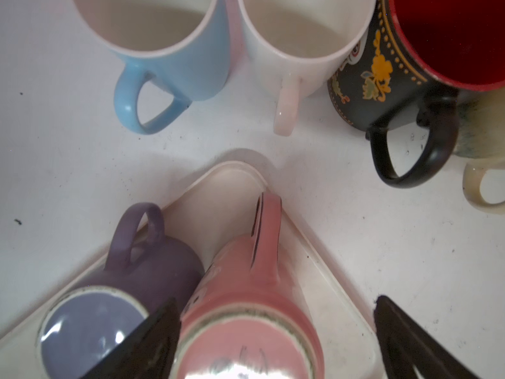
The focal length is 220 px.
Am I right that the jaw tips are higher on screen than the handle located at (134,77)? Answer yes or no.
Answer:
No.
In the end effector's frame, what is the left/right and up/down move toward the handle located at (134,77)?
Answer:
To center the handle located at (134,77) on the tool axis, the gripper moves 80 millimetres left and 83 millimetres up.
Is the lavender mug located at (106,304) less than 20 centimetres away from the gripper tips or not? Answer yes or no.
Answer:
yes
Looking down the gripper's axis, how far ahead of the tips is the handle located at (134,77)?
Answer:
About 80 millimetres.
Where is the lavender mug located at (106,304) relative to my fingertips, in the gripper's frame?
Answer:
Shift 101 millimetres left, 34 millimetres down and 27 millimetres forward.
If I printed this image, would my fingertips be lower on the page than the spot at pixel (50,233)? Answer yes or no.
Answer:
Yes.
